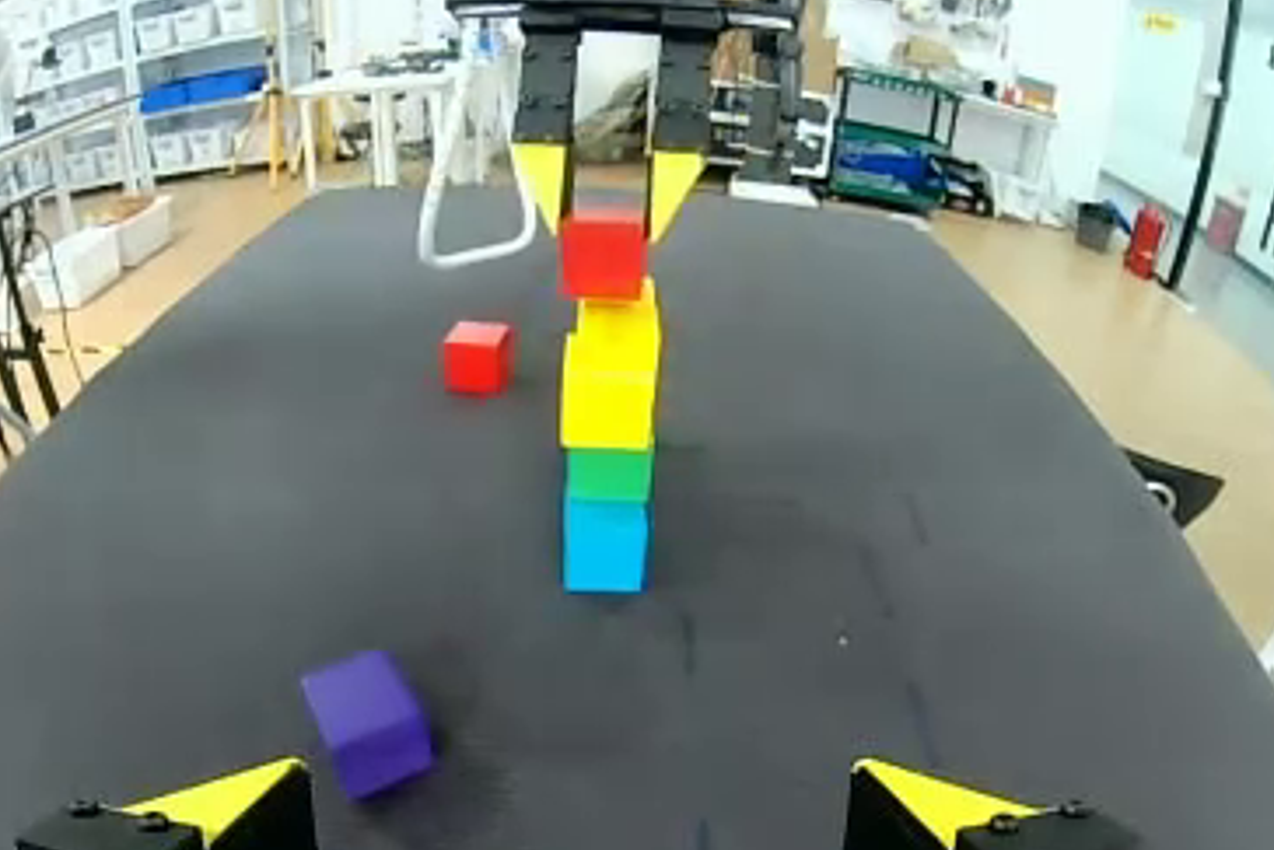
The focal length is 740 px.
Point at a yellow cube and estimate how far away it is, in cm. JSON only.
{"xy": [603, 400], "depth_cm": 24.4}
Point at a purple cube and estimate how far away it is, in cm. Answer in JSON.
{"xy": [369, 722], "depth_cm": 19.5}
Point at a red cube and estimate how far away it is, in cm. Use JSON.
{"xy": [603, 239], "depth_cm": 25.7}
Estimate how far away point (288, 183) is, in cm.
345.6
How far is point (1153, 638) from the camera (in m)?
0.265
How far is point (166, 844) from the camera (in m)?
0.062
